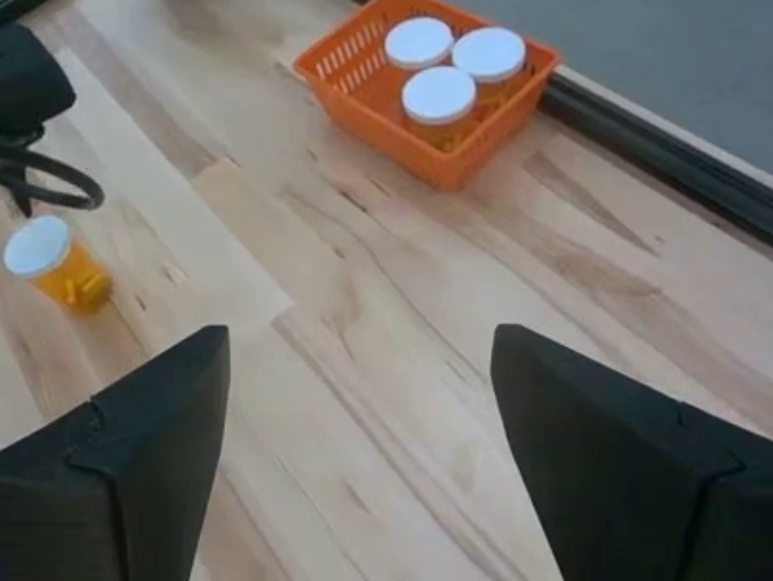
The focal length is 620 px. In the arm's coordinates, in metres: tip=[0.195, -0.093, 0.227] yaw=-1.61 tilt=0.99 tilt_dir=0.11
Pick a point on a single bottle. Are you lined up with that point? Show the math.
Single bottle: pixel (54, 263)
Spot straight below the gripper: (431, 557)
Offset right in the picture ≈ -0.215 m
Offset up in the picture ≈ 0.165 m
Picture right, in the arm's axes = (cos(yaw), sin(yaw)) = (cos(-1.61), sin(-1.61)) = (-0.039, -0.999)
Picture up, in the arm's axes = (-sin(yaw), cos(yaw)) = (0.999, -0.039)
Move = offset right × picture right + offset up × picture up = -0.215 × (-0.039, -0.999) + 0.165 × (0.999, -0.039) = (0.173, 0.208) m
New position = tip + move = (0.195, -0.093) + (0.173, 0.208) = (0.368, 0.115) m
Distance to move = √(0.173² + 0.208²) = 0.271 m
Lined up (within 0.02 m)? 0.271 ≥ 0.02, so no
